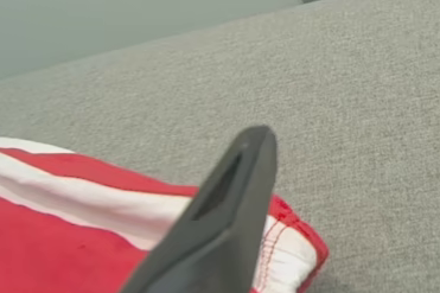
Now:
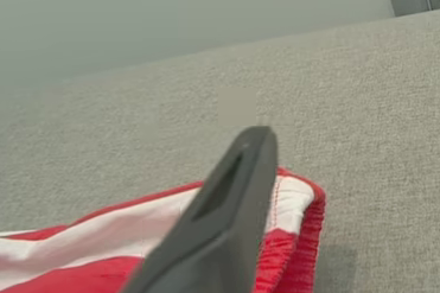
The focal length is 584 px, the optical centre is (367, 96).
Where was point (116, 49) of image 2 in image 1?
[13, 64]
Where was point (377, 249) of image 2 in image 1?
hidden
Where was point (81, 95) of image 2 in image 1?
out of view
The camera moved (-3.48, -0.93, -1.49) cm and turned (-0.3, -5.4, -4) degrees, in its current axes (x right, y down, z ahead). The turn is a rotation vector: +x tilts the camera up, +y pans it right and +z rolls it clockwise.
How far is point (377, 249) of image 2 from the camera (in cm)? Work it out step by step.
Same point in image 1: hidden, so can't triangulate
Depth ≈ 24.3 cm
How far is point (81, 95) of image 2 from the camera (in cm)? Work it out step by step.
Same point in image 1: out of view, so can't triangulate
Depth ≈ 43.5 cm
